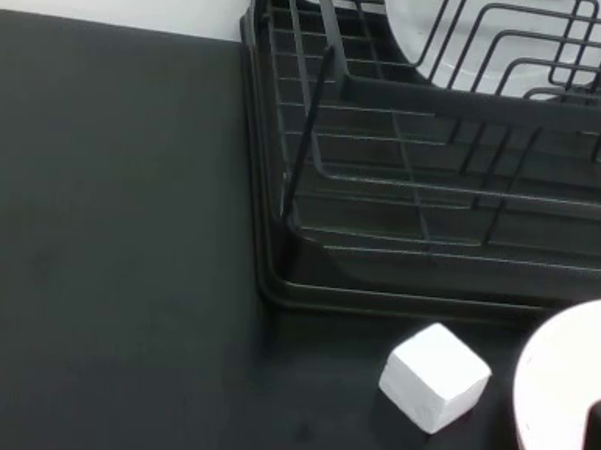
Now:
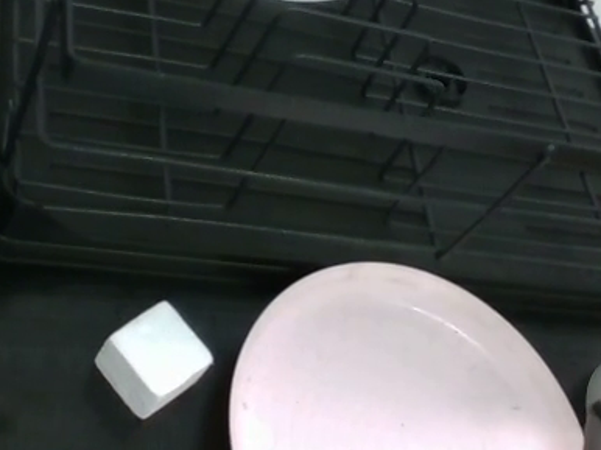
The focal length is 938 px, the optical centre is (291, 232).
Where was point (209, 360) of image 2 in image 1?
[488, 372]
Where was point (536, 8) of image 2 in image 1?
out of view
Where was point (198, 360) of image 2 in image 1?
[478, 370]
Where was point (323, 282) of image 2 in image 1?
[584, 313]
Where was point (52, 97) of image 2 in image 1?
[312, 184]
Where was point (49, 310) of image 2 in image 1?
[332, 345]
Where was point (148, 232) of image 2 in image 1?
[411, 278]
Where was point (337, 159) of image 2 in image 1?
[576, 221]
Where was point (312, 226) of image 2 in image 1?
[563, 273]
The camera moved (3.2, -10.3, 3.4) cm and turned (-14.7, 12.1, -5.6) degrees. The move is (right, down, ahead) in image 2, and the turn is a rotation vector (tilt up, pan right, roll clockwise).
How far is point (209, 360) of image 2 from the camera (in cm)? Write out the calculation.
Match in image 1: (488, 372)
Lens distortion: small
Corrected for the turn = (488, 372) rotated by (14.7, -12.1, 5.6) degrees = (283, 137)
Parallax in y = 137 - 360 = -223 px
Pixels from centre = 137 - 232 = -95 px
Depth = (focal length × move down - pixels from centre × move ahead) / parallax = (938 × (-10.3) - (-95) × 3.4) / (-223) = (-9661.4 - (-323)) / (-223) = -9338.4 / (-223) = 41.9 cm
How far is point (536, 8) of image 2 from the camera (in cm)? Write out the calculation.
Match in image 1: out of view, so can't triangulate
Depth ≈ 73.3 cm
